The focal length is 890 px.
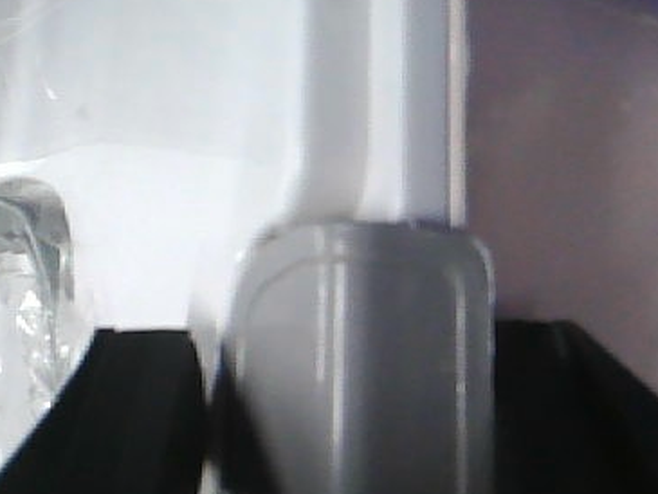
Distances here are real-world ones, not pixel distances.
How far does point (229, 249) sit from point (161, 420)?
3.3cm

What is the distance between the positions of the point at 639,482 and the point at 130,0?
12.1cm

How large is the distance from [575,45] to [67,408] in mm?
102

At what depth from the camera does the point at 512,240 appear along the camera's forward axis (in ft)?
0.458

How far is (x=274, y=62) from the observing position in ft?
0.383

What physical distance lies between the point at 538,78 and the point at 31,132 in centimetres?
11.7

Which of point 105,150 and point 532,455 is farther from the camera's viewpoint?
point 105,150

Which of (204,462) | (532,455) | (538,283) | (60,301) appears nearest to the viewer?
(532,455)

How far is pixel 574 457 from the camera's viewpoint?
0.301 ft

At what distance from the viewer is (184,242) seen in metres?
0.137

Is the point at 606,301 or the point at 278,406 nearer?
the point at 278,406

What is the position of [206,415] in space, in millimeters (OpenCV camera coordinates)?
(-15, 20, 112)

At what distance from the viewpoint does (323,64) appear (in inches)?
4.37

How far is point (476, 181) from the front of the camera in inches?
5.35

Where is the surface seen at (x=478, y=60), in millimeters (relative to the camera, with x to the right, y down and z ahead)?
(23, -29, 137)

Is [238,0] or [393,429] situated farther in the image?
[238,0]

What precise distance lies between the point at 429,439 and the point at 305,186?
1.31 inches

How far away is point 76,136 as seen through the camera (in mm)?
179

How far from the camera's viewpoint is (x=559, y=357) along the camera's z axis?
10.5 cm

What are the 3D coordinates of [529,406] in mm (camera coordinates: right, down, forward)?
(21, 17, 98)

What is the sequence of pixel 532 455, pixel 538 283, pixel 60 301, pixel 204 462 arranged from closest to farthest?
pixel 532 455 < pixel 204 462 < pixel 538 283 < pixel 60 301

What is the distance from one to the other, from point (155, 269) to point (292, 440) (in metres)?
0.056

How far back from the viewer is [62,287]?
18.1cm
